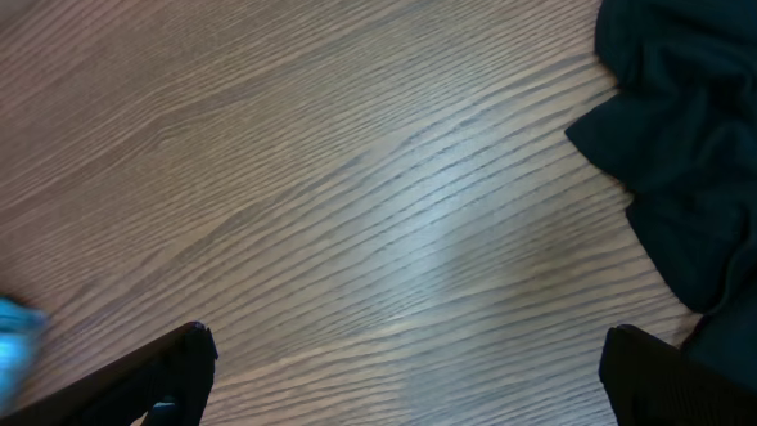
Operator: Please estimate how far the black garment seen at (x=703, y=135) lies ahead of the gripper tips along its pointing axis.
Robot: about 16.6 centimeters
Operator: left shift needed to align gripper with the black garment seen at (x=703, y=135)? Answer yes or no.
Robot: no
